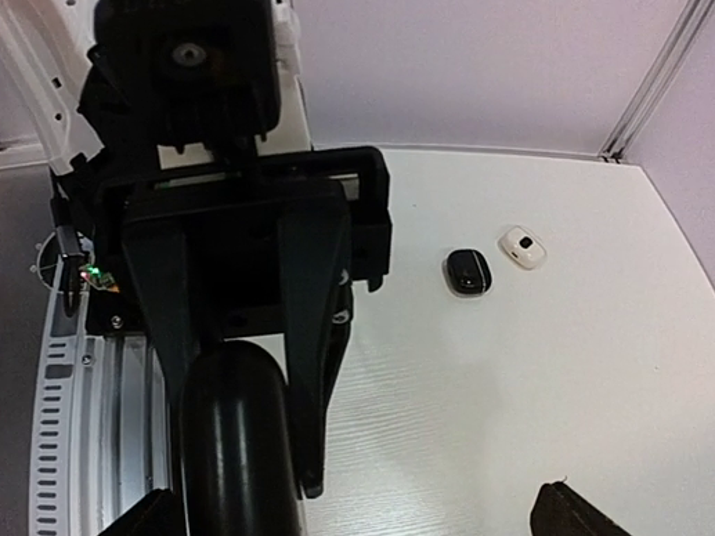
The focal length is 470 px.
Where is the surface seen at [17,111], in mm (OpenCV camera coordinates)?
(-455, -213, 495)

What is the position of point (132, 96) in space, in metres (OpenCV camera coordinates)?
(-0.051, -0.039, 0.094)

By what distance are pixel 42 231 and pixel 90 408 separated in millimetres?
228

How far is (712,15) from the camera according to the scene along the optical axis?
502mm

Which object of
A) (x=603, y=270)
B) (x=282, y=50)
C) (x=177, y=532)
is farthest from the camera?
(x=603, y=270)

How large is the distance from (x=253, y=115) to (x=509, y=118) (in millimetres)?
669

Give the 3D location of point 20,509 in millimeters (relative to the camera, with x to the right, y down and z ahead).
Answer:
(-287, 204, 292)

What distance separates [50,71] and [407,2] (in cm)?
40.6

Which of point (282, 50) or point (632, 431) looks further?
point (632, 431)

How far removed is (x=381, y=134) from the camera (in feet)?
2.216

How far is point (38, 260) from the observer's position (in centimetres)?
43.3

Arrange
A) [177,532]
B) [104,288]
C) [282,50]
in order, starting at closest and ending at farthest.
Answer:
1. [177,532]
2. [282,50]
3. [104,288]

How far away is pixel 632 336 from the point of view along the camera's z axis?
49.9cm

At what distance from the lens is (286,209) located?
0.137 m

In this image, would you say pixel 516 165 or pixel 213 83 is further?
pixel 516 165

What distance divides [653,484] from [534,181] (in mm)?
425

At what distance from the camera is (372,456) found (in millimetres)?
381

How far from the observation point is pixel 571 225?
1.929 feet

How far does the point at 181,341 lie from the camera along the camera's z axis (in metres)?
0.116

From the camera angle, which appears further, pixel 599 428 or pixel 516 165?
pixel 516 165

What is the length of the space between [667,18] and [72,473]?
0.940 m

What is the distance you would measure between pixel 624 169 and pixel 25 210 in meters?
0.884

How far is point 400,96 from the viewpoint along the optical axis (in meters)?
0.623
